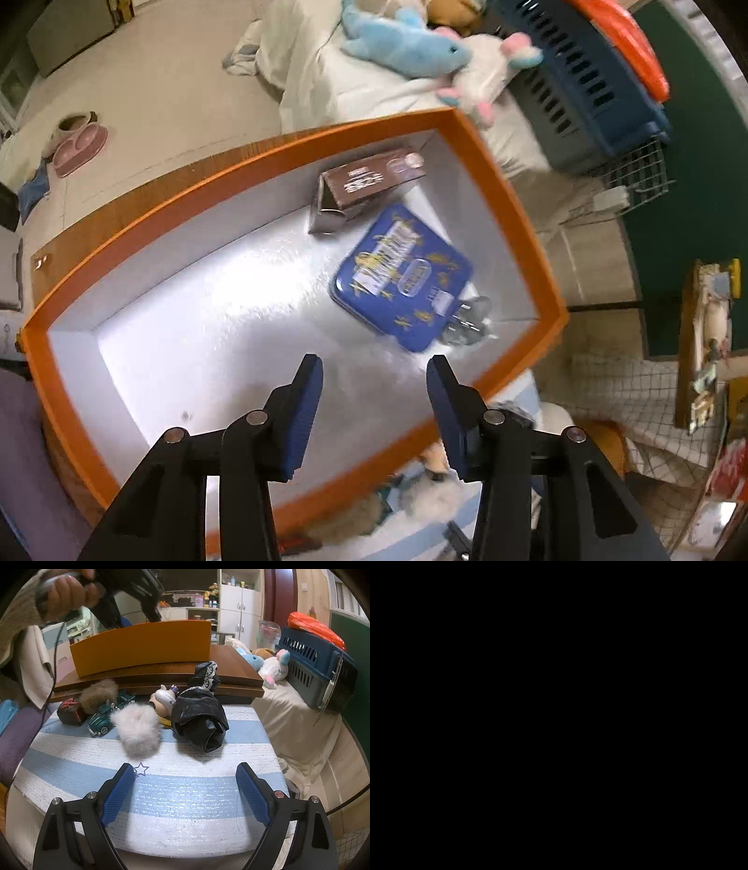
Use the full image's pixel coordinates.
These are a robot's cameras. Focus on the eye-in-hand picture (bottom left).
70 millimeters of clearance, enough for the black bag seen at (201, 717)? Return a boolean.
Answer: True
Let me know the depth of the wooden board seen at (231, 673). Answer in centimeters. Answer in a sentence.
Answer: In camera coordinates, the wooden board seen at (231, 673) has a depth of 18.0 centimeters.
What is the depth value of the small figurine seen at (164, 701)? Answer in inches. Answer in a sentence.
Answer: Along the camera's viewing axis, the small figurine seen at (164, 701) is 5.9 inches out.
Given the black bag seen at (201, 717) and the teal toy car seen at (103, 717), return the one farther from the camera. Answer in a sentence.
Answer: Of the black bag seen at (201, 717) and the teal toy car seen at (103, 717), the more distant from the viewpoint is the teal toy car.
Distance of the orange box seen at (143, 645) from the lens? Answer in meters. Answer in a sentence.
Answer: From the viewpoint of this photo, the orange box seen at (143, 645) is 0.180 meters away.
